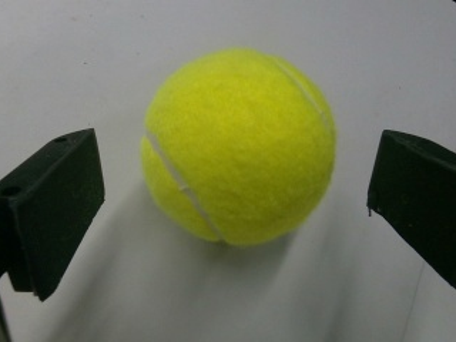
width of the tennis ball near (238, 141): 5.6 centimeters
